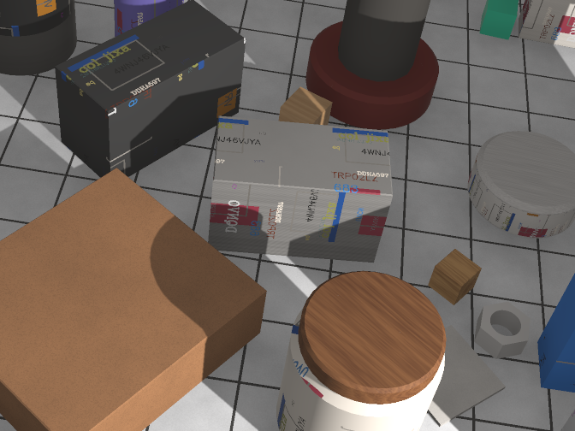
distance camera the jar located at (362, 357)
Measure in centimetres.
52.5 cm
distance camera the block located at (454, 276)
Measure in centimetres.
67.1 cm
distance camera the box located at (92, 313)
Measure in centimetres.
58.8 cm
distance camera the surface at (306, 158)
Measure in centimetres.
65.9 cm
distance camera the surface at (184, 304)
Measure in centimetres.
60.0 cm
distance camera the surface at (272, 274)
Measure in centimetres.
68.4 cm
Work out how far the surface at (186, 263) is from the camera's viewpoint. Measure in centimetres.
62.1 cm
